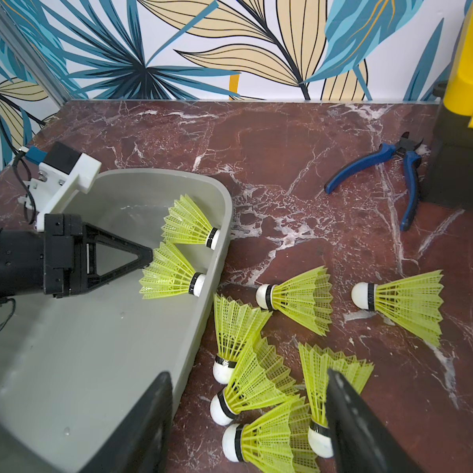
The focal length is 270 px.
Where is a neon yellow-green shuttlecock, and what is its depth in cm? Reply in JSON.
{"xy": [171, 276], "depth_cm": 30.9}
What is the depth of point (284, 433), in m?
0.195
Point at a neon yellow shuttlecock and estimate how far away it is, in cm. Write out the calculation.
Location: (239, 321)
Endpoints: (216, 380), (243, 303)
Size in pixels = √((243 - 216)² + (380 - 303)²) = 82 px
True size ≈ 7.6 cm
Depth = focal length · true size / size in pixels = 270 · 7.6 / 82 = 25.0 cm
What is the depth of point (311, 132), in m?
0.441
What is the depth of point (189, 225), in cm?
33.8
